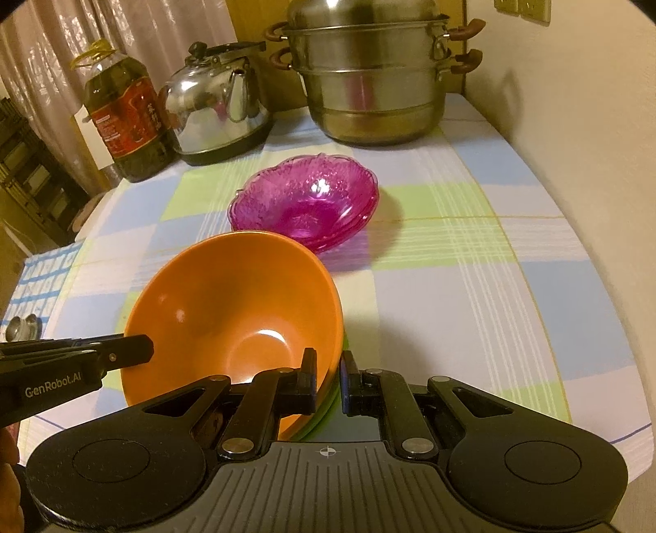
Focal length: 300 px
Question: Which has the larger distance to the camera, the checked tablecloth at pixel (471,287) or the point at (288,403)?
Answer: checked tablecloth at pixel (471,287)

Question: Which of the point at (299,330) or the point at (324,73) is the shorter distance from the camera?
Answer: point at (299,330)

Question: Estimate the true distance between the checked tablecloth at pixel (471,287) and the point at (324,73). (in millimetres) Digits only.
Answer: 374

Question: In this image, which is closer: the point at (338,205) or the point at (446,305)?
Answer: point at (446,305)

